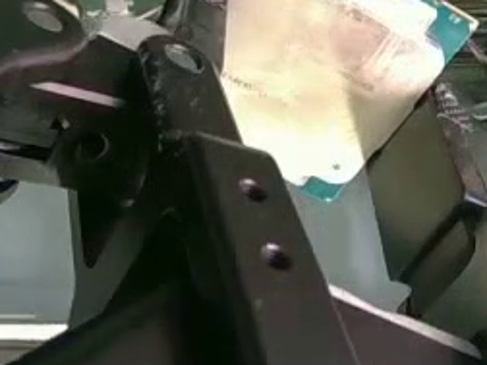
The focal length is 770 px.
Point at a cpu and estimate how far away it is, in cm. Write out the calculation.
Location: (325, 47)
Endpoints: (227, 7), (404, 113)
Size in pixels = √((404 - 227)² + (113 - 7)²) = 206 px
Actual size ≈ 4.1 cm
Depth = focal length · actual size / size in pixels = 770 · 4.1 / 206 = 15.3 cm
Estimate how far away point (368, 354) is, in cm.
8.2
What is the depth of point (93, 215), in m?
0.11
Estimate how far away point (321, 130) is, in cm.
15.3
